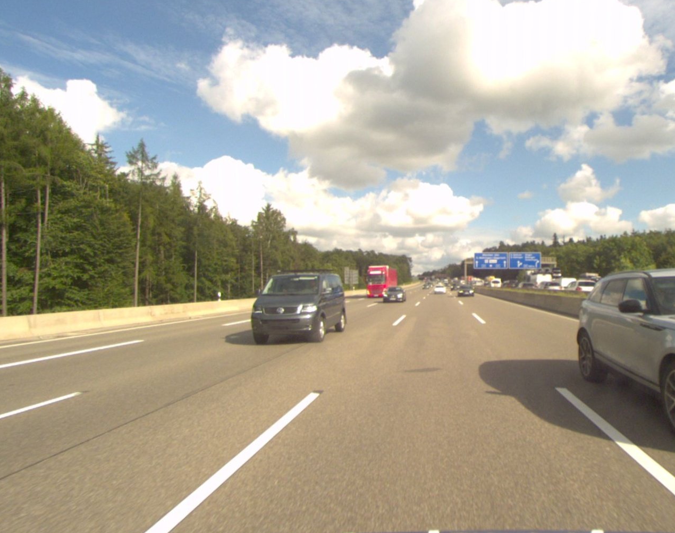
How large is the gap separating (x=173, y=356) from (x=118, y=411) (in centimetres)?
587

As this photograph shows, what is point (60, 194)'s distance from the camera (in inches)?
2594

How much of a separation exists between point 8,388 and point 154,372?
2278 millimetres

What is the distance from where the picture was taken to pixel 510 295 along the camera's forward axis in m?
40.1

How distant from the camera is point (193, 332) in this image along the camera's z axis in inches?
812

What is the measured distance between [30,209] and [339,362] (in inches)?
2249

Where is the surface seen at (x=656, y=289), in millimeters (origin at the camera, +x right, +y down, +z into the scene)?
(5346, 370, 7155)

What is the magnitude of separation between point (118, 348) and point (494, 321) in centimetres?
1321

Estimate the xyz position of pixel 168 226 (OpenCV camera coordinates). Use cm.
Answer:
(-2294, -553, 7675)

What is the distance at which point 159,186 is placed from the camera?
76.0 m

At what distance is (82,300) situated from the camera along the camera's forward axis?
6174 cm

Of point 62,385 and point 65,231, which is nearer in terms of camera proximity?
point 62,385

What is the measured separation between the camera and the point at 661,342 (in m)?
5.51

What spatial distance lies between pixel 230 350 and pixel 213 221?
73013mm

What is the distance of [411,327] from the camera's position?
733 inches

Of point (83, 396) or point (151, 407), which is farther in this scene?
point (83, 396)

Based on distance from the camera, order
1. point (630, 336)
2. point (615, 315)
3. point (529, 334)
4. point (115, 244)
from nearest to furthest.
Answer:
point (630, 336)
point (615, 315)
point (529, 334)
point (115, 244)

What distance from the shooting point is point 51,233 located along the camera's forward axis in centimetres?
5902

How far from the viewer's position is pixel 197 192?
85.8 meters

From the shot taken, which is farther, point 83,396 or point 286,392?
point 83,396

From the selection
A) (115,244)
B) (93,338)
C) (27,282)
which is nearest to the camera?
(93,338)

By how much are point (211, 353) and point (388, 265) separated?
50.4 meters

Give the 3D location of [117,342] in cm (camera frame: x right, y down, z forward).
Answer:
(-693, 258, 1775)
